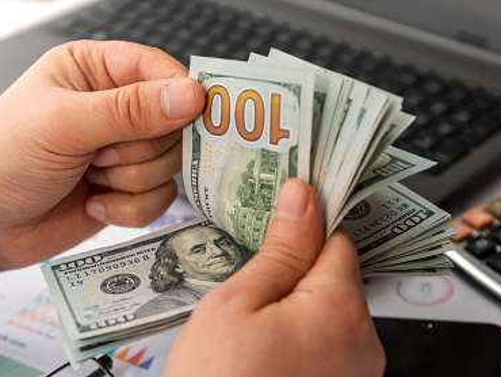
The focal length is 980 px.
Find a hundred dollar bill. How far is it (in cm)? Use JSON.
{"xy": [140, 281], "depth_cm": 44.9}
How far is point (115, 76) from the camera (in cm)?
47.9
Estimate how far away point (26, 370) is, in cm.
48.2
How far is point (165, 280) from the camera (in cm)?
44.8
